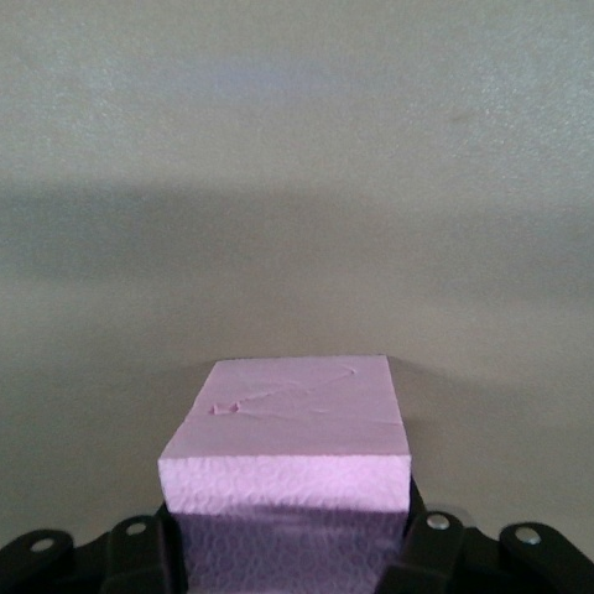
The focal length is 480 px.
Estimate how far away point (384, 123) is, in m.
0.152
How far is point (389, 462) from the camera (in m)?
0.110
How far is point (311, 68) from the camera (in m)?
0.148
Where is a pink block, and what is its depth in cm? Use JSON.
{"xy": [286, 464], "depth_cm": 11.0}
